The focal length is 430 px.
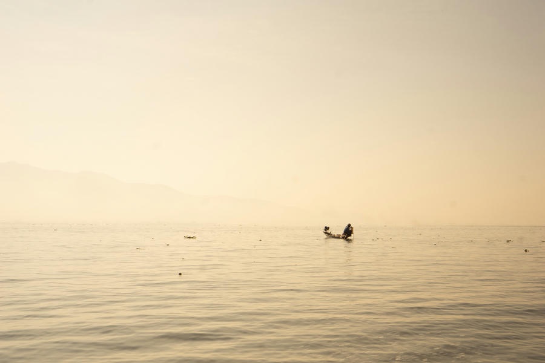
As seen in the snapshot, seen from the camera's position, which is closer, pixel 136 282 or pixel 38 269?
pixel 136 282

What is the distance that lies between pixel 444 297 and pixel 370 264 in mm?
17934

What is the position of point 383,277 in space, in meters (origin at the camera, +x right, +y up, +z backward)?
(8.07, -7.06, -31.23)

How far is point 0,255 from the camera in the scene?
4684 centimetres

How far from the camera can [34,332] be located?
15.7 meters

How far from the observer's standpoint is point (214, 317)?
59.4 feet

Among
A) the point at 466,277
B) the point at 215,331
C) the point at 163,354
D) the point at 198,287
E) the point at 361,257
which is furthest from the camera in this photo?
the point at 361,257

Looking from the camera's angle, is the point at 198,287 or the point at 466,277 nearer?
the point at 198,287

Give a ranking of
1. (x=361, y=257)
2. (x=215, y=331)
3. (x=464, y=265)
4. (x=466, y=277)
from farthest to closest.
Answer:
(x=361, y=257) > (x=464, y=265) > (x=466, y=277) > (x=215, y=331)

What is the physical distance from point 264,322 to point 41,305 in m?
11.1

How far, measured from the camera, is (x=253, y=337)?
1511cm

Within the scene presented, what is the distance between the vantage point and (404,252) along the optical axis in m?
57.1

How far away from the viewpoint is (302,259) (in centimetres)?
4625

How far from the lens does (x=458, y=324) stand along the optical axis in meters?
17.2

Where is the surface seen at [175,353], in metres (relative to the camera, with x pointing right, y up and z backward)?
(-3.01, -5.36, -13.31)

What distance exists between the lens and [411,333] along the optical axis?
620 inches

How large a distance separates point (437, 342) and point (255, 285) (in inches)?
568

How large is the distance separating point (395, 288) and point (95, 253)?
3797 cm

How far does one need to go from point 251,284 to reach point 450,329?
45.5 ft

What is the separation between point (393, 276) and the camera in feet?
105

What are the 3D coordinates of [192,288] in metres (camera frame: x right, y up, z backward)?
(-4.80, -6.44, -25.77)

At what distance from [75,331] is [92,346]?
2.28m

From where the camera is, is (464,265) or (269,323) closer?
(269,323)
